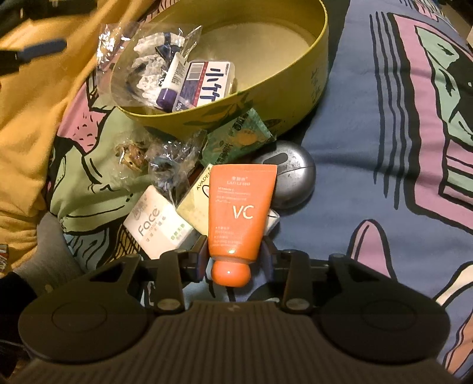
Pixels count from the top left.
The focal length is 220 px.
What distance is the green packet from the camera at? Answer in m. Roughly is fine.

0.17

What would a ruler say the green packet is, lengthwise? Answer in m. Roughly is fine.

0.06

